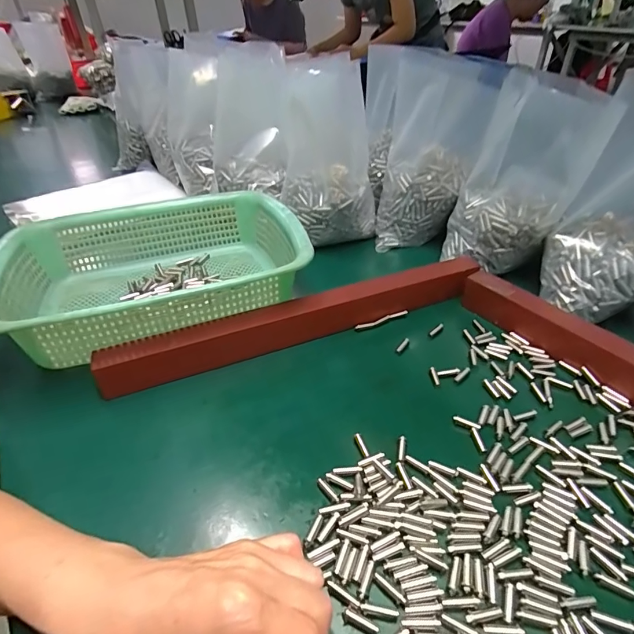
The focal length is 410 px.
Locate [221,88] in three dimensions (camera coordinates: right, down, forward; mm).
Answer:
(-137, -327, 584)

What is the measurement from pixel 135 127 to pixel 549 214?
736 millimetres

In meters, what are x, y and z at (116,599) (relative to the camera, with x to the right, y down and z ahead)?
(-0.094, 0.131, 0.195)

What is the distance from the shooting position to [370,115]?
601 mm

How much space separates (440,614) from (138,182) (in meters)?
0.772

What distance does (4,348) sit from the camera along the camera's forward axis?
0.353 meters

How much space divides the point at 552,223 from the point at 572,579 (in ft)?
1.083

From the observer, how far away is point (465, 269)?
459 mm

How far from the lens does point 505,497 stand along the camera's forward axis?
28.1cm

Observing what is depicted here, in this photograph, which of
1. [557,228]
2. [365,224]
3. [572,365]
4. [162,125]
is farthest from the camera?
[162,125]

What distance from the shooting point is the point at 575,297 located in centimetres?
40.2

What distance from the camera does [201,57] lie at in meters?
0.641

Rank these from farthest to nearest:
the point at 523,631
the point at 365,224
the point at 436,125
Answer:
the point at 365,224
the point at 436,125
the point at 523,631

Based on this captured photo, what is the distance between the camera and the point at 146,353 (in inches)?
13.92

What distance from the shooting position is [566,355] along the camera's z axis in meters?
0.380

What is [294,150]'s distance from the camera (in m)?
0.609

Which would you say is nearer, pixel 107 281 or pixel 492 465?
pixel 492 465

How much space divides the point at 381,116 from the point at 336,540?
546 mm

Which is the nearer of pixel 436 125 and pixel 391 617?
pixel 391 617

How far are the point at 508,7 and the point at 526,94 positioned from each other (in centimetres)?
225.1

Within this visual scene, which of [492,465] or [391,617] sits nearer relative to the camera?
[391,617]

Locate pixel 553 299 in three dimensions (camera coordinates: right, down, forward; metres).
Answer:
(0.246, -0.018, 0.423)

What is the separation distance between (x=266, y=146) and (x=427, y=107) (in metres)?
0.233
